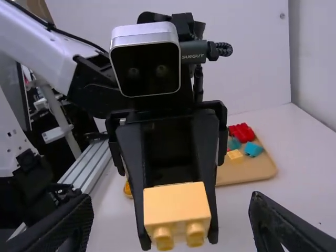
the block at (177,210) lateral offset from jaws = 3 millimetres to the right
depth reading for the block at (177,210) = 97 millimetres
